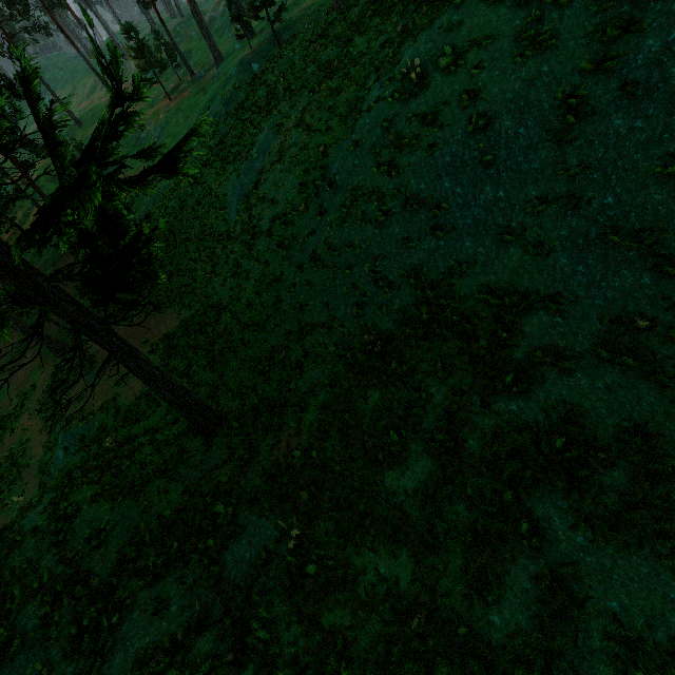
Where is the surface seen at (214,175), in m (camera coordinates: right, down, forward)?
(-9.80, -12.91, 26.92)

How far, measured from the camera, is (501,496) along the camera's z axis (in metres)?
6.85

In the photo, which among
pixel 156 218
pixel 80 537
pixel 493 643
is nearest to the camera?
pixel 493 643

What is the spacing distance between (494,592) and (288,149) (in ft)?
68.7

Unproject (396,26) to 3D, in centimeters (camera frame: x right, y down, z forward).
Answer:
(282, -1497, 1627)

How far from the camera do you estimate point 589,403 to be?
7.34 meters

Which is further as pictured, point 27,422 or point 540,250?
point 27,422

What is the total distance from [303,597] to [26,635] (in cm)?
727

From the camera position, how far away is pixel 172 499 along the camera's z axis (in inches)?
452

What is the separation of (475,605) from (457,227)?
944 cm

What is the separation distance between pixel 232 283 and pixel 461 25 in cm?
1523

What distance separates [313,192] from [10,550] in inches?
690

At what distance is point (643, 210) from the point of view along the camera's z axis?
7.78 meters

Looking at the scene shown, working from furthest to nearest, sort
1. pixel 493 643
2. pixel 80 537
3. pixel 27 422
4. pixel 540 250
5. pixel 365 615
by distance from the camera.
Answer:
1. pixel 27 422
2. pixel 80 537
3. pixel 540 250
4. pixel 365 615
5. pixel 493 643

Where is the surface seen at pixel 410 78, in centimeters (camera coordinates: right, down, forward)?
(271, -957, 1248)

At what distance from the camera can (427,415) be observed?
28.3ft

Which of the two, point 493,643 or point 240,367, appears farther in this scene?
point 240,367

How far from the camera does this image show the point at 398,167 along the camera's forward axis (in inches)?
471

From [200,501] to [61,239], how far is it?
8599mm

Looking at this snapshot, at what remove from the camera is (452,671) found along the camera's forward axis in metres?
5.39

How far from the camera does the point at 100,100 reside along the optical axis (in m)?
65.1

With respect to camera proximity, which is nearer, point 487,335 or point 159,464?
point 487,335

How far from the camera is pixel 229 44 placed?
51812mm
